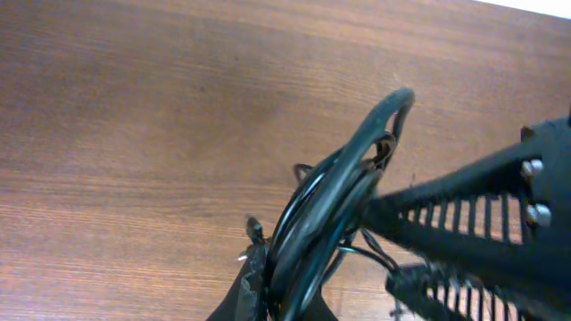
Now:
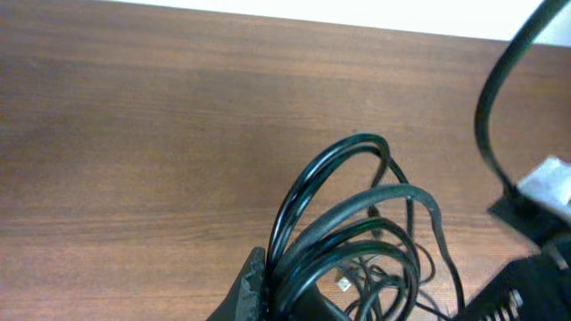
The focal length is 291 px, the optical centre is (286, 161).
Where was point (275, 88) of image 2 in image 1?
[289, 49]
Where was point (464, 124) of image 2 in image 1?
[502, 113]
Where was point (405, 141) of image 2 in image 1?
[432, 125]
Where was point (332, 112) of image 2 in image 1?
[352, 83]
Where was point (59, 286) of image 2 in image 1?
[23, 251]
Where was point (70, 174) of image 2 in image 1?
[45, 125]
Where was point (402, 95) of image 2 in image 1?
[436, 72]
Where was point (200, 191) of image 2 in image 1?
[192, 159]
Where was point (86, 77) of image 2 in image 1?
[72, 13]
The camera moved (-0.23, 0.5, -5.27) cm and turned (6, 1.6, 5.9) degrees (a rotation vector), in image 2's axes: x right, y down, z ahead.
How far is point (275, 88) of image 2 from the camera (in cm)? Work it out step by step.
Match in image 1: (289, 49)
Lens distortion: small
With the camera's turn undone = (289, 49) rotated by (-6, -1.6, -5.9) degrees = (271, 83)
Disparity in y = 83 - 88 = -5 px, too small to triangulate
Estimated depth: about 47.6 cm
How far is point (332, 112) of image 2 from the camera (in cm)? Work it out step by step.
Match in image 1: (352, 83)
Lens distortion: small
With the camera's turn undone = (352, 83) rotated by (-6, -1.6, -5.9) degrees = (336, 109)
Disparity in x = 336 - 332 = 4 px, too small to triangulate
Estimated depth: about 47.0 cm
